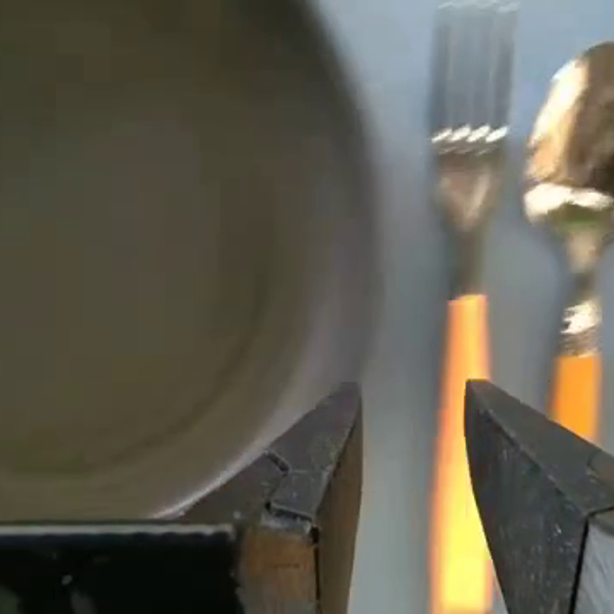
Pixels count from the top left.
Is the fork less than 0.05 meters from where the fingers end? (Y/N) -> N
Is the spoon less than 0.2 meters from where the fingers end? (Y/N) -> Y
